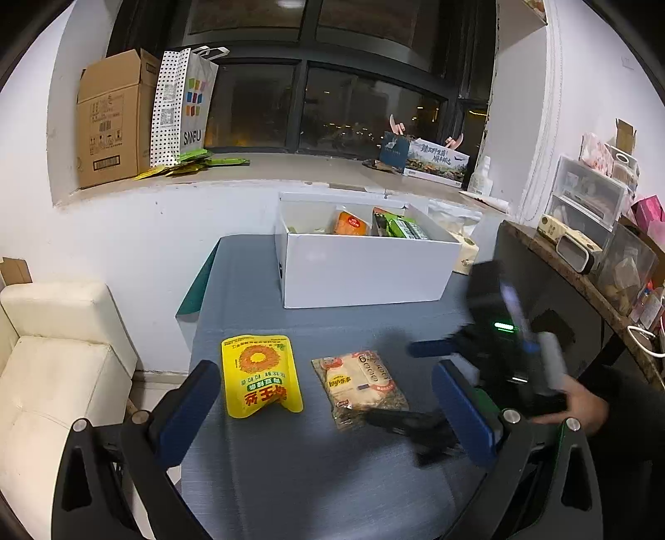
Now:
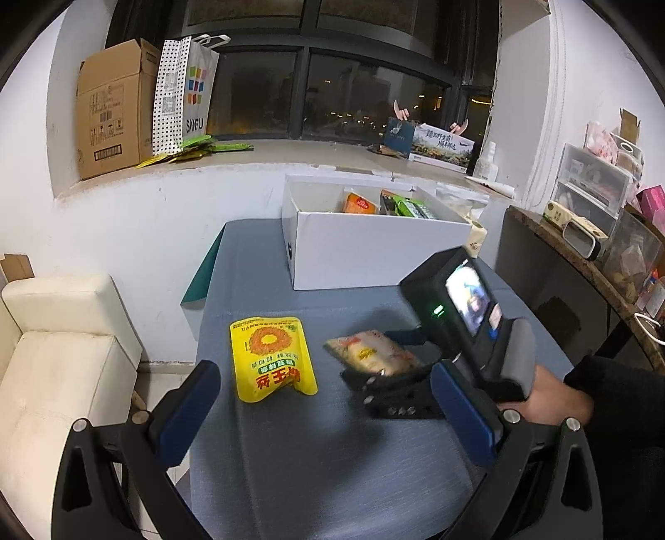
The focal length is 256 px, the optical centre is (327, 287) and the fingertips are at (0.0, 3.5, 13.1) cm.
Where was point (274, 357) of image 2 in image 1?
[262, 375]
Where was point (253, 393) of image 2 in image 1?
[242, 410]
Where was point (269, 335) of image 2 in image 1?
[258, 354]
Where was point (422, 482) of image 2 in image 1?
[403, 497]
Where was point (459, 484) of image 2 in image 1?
[441, 499]
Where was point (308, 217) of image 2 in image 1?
[298, 238]
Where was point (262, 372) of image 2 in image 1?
[251, 390]
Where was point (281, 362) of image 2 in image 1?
[268, 380]
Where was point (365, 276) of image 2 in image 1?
[354, 295]
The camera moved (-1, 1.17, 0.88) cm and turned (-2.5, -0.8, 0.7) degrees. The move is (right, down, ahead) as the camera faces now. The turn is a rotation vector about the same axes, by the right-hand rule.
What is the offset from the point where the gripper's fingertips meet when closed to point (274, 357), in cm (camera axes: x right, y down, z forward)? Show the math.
In image 1: (262, 375)
Lens distortion: small
With the camera's turn undone = (262, 375) rotated by (2.5, 0.8, -0.7) degrees = (268, 363)
Shift in x = 268 - 274 = -6 px, too small to triangulate
Estimated depth ~ 24.5 cm
Right of the camera ~ -5.4 cm
Down from the camera ~ 6.9 cm
From the fingertips = (right, down, depth) - fingertips = (-5.4, 6.9, 24.5) - (0.0, 3.5, 13.1) = (-5.4, 3.4, 11.4) cm
If I closed now, would that point be between the fingertips? no
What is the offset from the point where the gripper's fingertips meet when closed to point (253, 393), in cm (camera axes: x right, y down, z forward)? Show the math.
In image 1: (242, 410)
Lens distortion: too large to triangulate
Estimated depth ~ 21.3 cm
Right of the camera ~ -6.8 cm
Down from the camera ~ 9.7 cm
From the fingertips = (right, down, depth) - fingertips = (-6.8, 9.7, 21.3) - (0.0, 3.5, 13.1) = (-6.8, 6.2, 8.2) cm
If I closed now, would that point be between the fingertips? no
